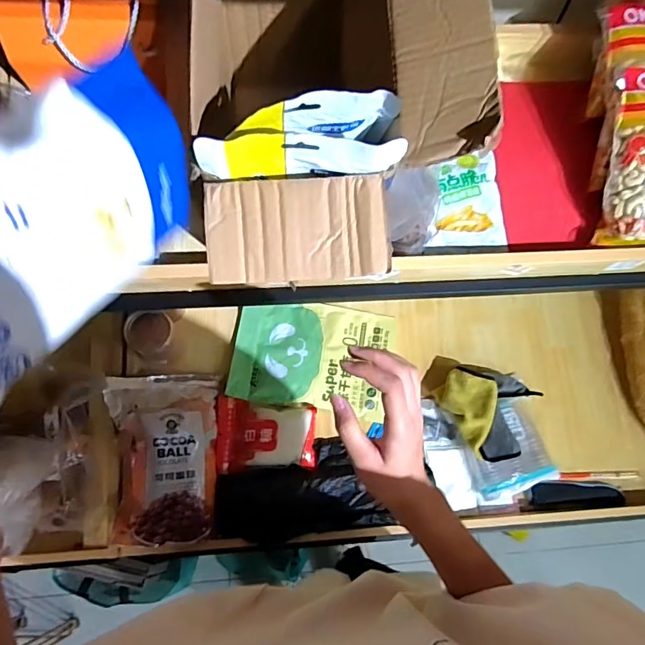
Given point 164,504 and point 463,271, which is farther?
point 164,504

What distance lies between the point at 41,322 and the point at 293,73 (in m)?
0.496

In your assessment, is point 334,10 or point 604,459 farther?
point 604,459

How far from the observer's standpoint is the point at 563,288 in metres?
0.635

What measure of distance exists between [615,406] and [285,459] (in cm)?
70.2

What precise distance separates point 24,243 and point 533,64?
28.13 inches

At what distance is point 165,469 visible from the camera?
0.769m

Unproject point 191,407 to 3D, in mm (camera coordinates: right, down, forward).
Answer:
(-248, 163, 844)

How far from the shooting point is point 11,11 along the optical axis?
49.4 cm

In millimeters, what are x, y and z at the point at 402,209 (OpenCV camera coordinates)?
(82, -114, 480)

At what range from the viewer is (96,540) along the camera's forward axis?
0.768 meters

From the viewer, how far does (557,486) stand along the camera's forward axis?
0.860m

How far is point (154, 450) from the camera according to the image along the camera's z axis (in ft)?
2.546

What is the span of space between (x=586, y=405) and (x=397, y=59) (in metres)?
0.834

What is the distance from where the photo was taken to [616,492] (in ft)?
2.852

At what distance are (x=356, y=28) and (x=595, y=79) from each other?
0.339m

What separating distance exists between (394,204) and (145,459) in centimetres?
60.6

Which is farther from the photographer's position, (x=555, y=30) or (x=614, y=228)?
(x=555, y=30)

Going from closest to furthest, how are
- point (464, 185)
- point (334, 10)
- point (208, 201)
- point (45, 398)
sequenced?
point (208, 201) → point (334, 10) → point (464, 185) → point (45, 398)

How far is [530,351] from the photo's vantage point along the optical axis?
0.978 meters

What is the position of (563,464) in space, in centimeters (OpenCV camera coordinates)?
(50.4, 29.9, 92.4)

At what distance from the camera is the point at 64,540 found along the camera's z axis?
0.766 m

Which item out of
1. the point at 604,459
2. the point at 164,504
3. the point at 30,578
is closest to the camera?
the point at 164,504
